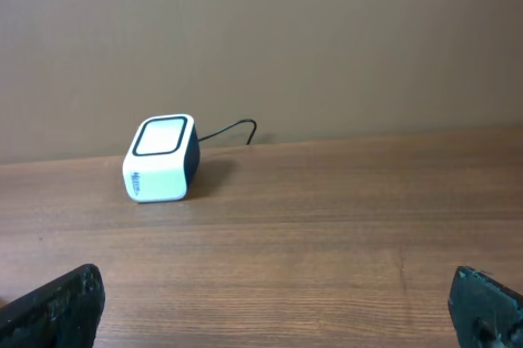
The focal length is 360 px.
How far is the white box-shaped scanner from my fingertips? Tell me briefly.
424 millimetres.

